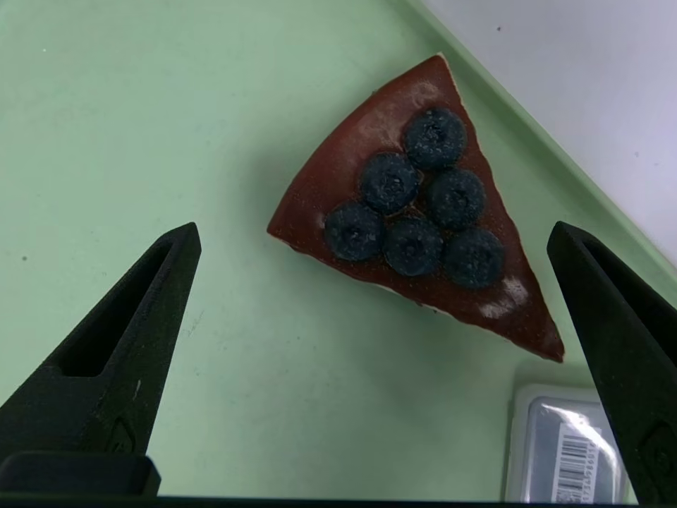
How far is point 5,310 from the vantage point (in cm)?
19.1

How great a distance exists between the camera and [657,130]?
16.0 cm

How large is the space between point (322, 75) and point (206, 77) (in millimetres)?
46

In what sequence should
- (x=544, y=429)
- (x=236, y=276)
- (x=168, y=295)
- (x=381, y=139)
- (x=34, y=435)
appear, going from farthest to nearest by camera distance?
(x=236, y=276), (x=544, y=429), (x=381, y=139), (x=168, y=295), (x=34, y=435)

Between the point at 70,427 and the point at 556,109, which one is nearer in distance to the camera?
the point at 70,427

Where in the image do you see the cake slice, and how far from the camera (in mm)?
(415, 218), 123 mm

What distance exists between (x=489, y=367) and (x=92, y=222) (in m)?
0.166

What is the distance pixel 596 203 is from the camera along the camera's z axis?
0.160 meters

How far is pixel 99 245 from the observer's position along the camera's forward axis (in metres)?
0.185

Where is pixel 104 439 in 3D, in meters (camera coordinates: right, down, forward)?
(-0.035, 0.028, 0.068)

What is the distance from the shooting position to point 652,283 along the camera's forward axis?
15.8 cm

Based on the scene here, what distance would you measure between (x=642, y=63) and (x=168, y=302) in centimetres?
17.4

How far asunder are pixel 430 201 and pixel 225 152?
0.092m

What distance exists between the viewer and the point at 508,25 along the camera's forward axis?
0.165 m

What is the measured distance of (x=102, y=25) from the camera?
182mm

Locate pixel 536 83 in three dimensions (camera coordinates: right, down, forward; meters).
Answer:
(0.071, -0.061, 0.164)

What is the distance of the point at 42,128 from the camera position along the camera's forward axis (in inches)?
7.34
